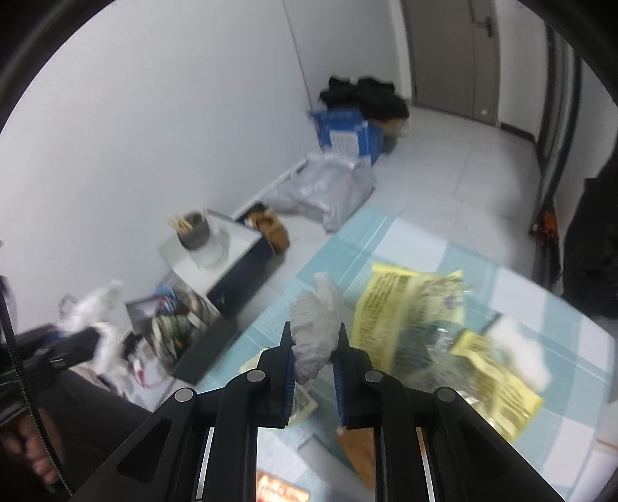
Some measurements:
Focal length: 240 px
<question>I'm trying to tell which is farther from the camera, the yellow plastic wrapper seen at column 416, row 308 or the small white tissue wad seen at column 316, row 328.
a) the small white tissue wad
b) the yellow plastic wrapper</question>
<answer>b) the yellow plastic wrapper</answer>
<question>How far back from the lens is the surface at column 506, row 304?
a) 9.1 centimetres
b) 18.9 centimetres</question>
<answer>b) 18.9 centimetres</answer>
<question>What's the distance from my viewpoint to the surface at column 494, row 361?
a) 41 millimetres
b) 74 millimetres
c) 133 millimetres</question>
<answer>c) 133 millimetres</answer>
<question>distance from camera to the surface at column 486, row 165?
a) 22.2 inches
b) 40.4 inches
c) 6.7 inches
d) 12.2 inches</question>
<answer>b) 40.4 inches</answer>
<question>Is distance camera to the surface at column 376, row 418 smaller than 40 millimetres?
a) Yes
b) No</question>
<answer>b) No</answer>
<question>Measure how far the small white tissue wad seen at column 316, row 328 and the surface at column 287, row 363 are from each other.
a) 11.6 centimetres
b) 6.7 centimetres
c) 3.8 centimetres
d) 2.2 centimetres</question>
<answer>d) 2.2 centimetres</answer>
